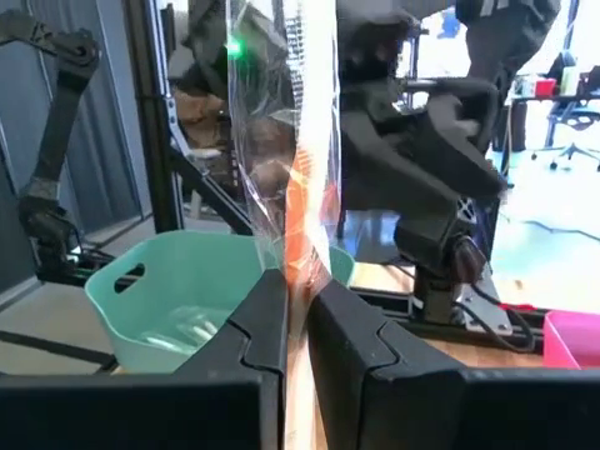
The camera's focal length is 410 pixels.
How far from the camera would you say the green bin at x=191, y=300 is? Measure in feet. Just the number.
1.9
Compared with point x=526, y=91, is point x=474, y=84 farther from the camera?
no
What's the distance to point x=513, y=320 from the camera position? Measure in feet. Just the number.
1.7
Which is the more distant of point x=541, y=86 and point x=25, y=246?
point x=541, y=86
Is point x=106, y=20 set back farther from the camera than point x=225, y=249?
yes
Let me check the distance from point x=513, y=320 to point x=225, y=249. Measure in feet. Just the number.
1.2
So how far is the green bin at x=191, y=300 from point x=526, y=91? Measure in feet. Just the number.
13.3
